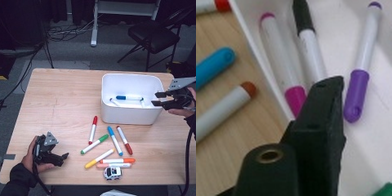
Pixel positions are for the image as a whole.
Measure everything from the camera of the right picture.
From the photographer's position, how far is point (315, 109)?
0.084 m

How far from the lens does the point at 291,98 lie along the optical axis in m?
0.270

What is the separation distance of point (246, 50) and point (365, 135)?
13.9 cm

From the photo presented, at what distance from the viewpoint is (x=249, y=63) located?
30.8 cm

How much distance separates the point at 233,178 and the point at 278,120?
5.6 centimetres

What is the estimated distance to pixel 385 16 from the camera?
1.035ft

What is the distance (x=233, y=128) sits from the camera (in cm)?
28.1

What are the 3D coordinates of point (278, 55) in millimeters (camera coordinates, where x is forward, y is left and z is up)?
(298, 13, 40)

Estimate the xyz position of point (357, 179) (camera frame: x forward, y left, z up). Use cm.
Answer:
(25.1, -5.1, -6.6)

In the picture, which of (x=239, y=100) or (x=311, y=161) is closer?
(x=311, y=161)

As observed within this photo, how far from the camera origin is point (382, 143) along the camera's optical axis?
0.859 ft

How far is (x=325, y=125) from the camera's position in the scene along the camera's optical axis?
0.075m

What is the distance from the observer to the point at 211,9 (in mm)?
327

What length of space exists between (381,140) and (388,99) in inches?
1.61

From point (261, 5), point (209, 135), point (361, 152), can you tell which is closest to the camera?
point (361, 152)

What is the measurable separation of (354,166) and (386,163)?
2.8cm

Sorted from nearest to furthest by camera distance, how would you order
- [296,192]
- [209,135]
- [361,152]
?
1. [296,192]
2. [361,152]
3. [209,135]

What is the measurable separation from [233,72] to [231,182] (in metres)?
0.099

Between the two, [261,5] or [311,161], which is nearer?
[311,161]

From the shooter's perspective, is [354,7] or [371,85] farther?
[354,7]

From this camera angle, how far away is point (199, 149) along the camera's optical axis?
0.902 ft

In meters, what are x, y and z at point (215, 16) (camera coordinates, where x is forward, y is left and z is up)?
(0.334, 0.076, 0.082)

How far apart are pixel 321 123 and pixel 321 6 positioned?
27.0 cm
